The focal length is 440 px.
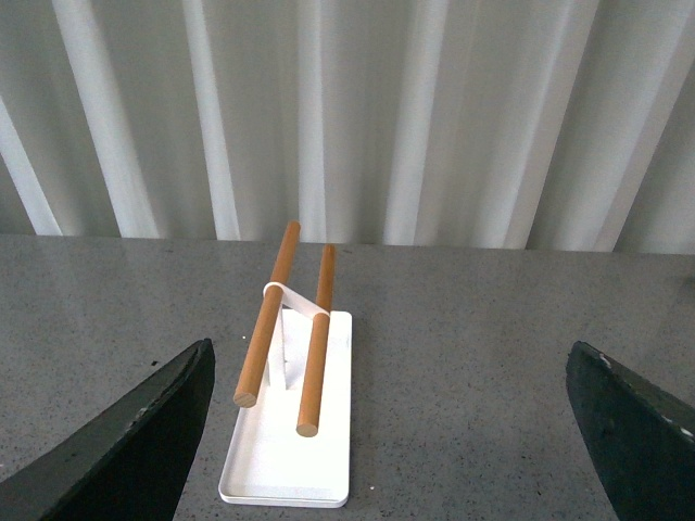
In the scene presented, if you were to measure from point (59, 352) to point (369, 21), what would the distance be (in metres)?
0.538

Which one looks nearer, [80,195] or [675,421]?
[675,421]

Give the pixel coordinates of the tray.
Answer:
[289, 456]

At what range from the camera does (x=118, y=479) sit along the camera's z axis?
0.065m

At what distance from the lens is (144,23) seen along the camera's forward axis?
1.791 ft

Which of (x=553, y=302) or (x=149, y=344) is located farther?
(x=553, y=302)

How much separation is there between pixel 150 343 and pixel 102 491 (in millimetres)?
480

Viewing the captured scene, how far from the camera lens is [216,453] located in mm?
380

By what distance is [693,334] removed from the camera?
0.551 meters

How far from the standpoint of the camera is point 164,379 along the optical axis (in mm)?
81

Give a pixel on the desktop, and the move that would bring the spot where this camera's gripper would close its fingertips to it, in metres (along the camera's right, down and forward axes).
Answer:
(467, 358), offset (0.128, 0.083, 0.389)

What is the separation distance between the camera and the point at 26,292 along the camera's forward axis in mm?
567

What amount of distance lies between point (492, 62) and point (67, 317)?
637mm

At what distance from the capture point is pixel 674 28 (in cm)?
52.9

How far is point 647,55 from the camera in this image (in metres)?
0.557

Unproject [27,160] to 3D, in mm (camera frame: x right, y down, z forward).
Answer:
(-458, -153, 615)

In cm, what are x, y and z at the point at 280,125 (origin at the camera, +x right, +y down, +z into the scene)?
(-9.6, -20.5, 62.5)

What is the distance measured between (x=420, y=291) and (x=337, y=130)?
25.3 cm

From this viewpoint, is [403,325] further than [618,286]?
No
